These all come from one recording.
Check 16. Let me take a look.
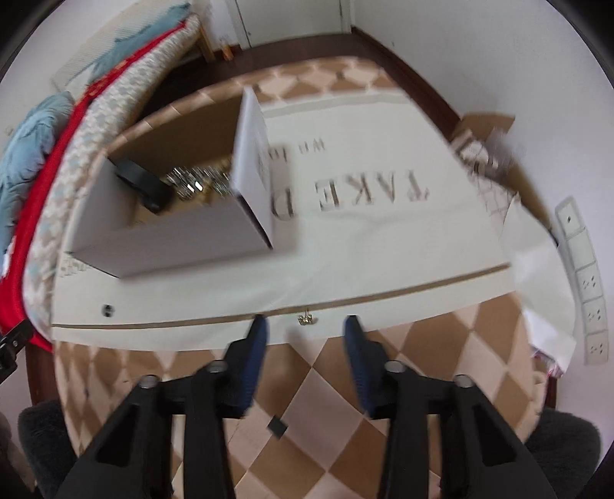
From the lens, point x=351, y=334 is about 95 mm away.
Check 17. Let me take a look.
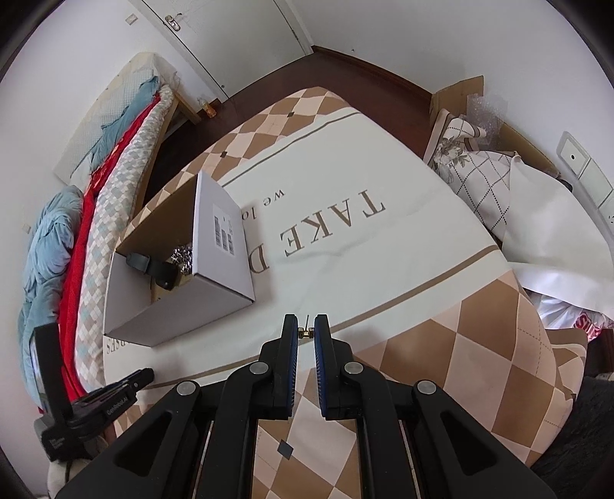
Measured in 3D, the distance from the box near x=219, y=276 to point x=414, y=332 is 145 mm.
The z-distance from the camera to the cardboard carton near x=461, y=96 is 390 mm.
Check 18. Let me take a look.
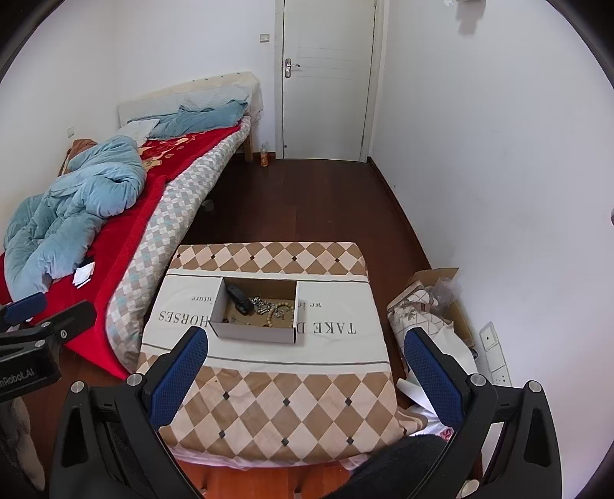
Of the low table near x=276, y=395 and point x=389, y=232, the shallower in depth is the low table near x=276, y=395.
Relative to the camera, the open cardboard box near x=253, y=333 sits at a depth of 465 mm.
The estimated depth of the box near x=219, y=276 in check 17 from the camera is 166 mm.
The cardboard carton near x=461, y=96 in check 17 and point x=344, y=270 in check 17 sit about 594 mm from each other.
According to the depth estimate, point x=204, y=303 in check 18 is 553 mm from the camera.
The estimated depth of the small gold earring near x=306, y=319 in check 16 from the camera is 159 mm.
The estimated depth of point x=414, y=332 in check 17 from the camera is 146 mm.
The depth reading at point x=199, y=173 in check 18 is 1039 mm.
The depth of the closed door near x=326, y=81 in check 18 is 1671 mm.
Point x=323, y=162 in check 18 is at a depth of 2215 mm.
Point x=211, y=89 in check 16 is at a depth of 290 mm.
